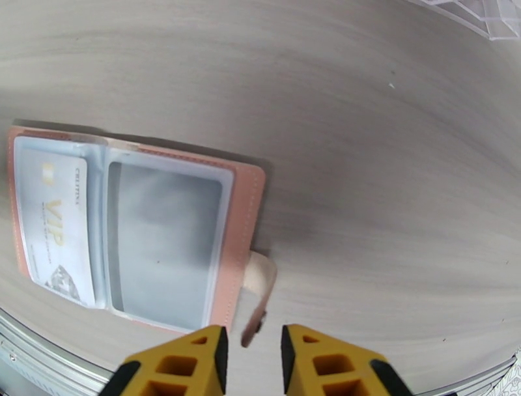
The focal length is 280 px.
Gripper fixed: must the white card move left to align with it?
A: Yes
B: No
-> B: No
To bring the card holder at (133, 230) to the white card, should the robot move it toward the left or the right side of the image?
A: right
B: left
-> B: left
